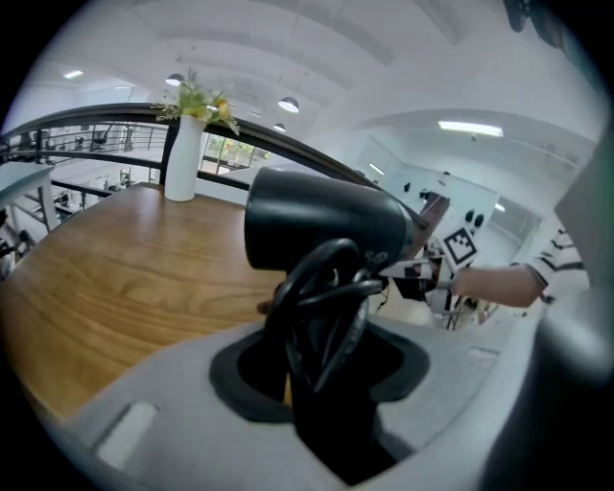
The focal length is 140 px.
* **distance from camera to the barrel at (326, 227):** 10cm
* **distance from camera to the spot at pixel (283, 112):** 418cm
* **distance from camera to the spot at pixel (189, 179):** 33cm
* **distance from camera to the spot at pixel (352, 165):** 335cm
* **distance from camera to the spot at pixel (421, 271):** 23cm
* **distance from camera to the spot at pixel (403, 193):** 343cm
